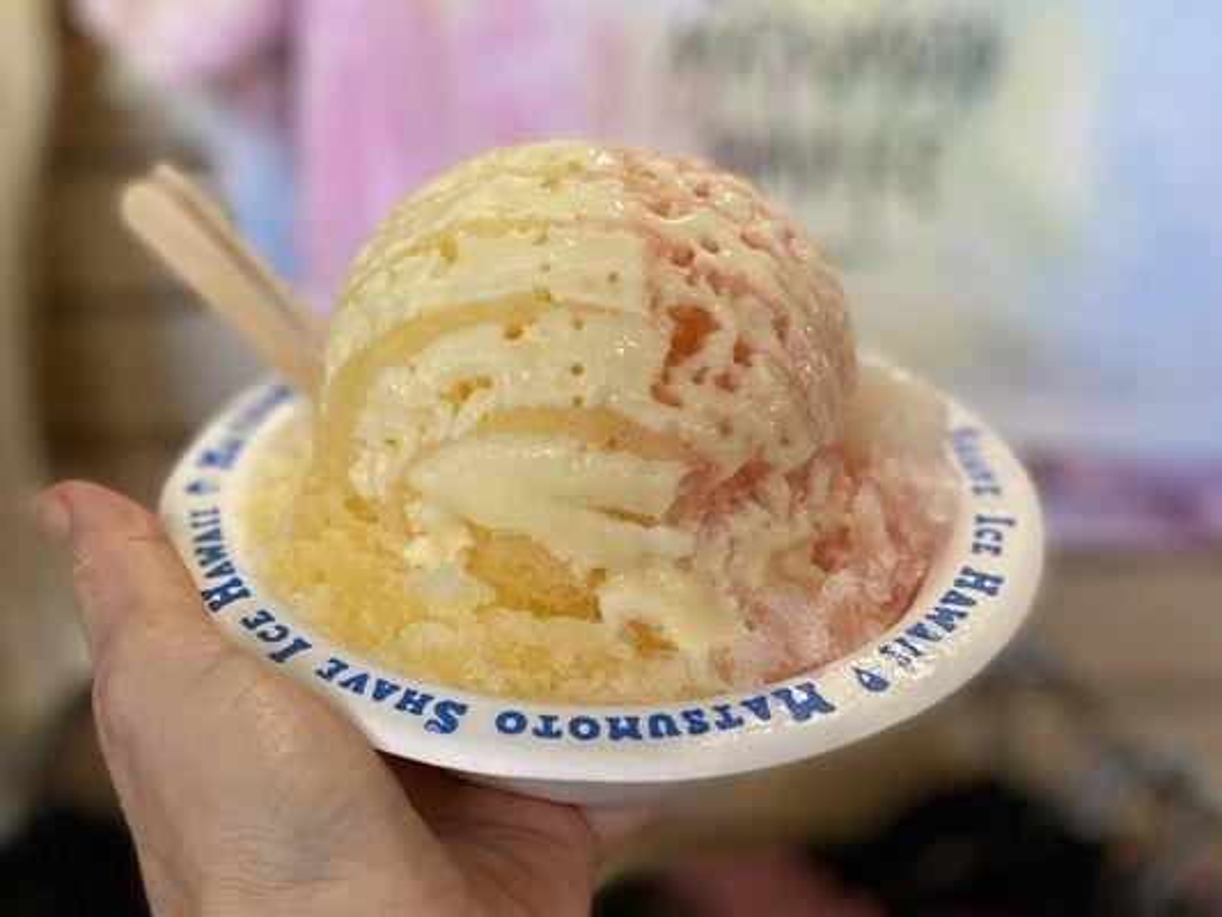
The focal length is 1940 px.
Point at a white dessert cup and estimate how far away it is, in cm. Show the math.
Position in the image: (622, 732)
Edge pixels: (216, 622), (993, 656)
Span in pixels = √((993 - 216)² + (656 - 622)²) = 778 px
Actual span ≈ 13.7 cm
Distance from the camera = focal length · actual span / span in pixels = 1940 · 13.7 / 778 = 34.2 cm
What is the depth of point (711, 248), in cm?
36.7
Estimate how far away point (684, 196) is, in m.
0.374
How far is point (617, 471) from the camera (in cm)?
35.1
